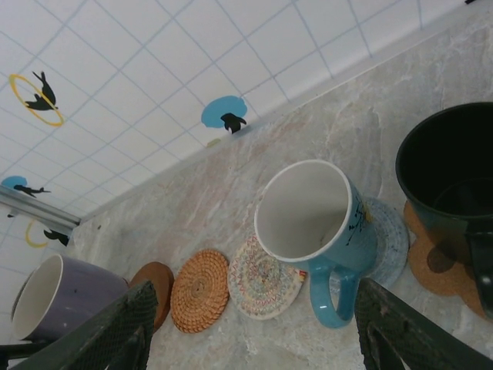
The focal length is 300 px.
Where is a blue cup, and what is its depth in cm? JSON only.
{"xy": [308, 220], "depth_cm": 28.7}
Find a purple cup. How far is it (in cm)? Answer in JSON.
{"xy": [65, 304], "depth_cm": 29.7}
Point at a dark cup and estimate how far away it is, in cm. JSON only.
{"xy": [454, 162], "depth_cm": 23.2}
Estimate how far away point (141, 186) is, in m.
0.694
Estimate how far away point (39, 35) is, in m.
0.418
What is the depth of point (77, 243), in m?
0.716
